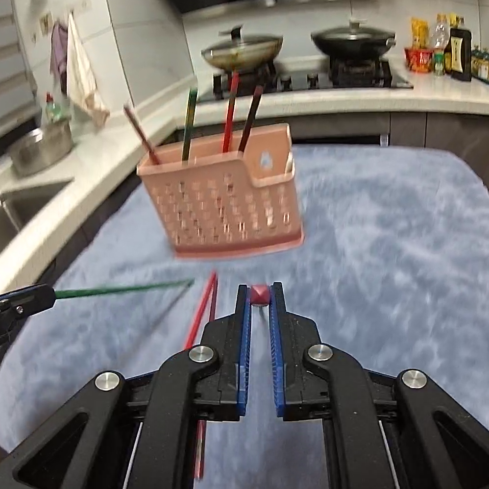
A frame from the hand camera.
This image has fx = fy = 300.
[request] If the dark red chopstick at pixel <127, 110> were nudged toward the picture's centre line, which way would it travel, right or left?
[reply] right
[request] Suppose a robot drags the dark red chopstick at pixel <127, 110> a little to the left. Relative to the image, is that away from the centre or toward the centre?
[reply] away from the centre
